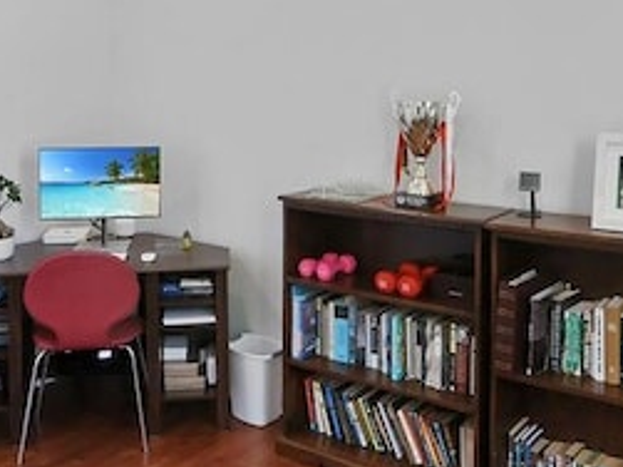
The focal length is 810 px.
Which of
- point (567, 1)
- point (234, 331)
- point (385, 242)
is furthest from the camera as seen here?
point (234, 331)

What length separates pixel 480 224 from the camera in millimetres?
2679

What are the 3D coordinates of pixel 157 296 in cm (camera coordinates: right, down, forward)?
(-63, 25, 346)

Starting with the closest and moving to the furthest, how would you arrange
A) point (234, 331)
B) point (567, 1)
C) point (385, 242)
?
point (567, 1) < point (385, 242) < point (234, 331)

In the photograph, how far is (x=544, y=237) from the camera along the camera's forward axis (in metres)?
2.54

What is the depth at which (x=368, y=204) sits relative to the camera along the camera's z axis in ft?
9.77

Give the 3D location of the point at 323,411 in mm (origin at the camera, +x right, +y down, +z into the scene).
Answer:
(54, 683, 3318)

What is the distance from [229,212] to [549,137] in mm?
1591

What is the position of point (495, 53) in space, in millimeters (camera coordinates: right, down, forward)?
(678, -664, 2906)

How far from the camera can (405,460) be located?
10.3ft

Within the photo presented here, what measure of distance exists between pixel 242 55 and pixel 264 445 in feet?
5.49

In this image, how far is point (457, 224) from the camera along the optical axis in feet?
9.01

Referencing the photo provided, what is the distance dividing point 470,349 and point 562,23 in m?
1.17

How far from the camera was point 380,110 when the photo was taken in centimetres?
325

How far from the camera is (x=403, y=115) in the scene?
3.02 meters

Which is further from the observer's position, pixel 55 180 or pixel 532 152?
pixel 55 180

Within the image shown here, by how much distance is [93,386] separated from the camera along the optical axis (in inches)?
159

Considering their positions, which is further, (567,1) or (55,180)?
(55,180)

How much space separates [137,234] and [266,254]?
74 cm

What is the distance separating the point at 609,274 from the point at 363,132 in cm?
112

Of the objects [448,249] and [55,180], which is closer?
[448,249]

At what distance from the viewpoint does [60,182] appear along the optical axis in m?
3.73

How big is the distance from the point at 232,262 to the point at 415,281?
1.12m
